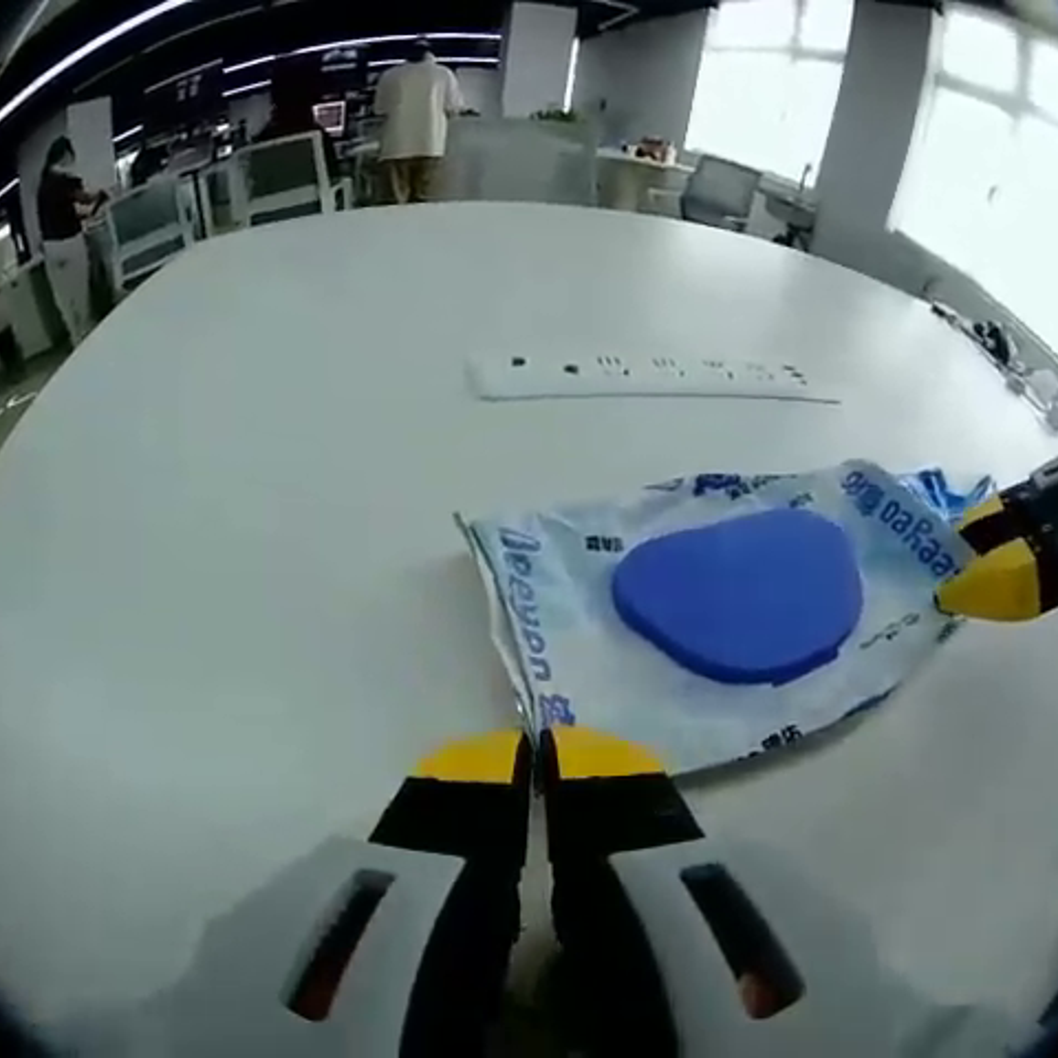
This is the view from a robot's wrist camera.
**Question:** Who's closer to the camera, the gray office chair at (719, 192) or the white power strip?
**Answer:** The white power strip

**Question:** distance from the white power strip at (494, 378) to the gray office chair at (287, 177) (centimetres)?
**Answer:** 225.9cm

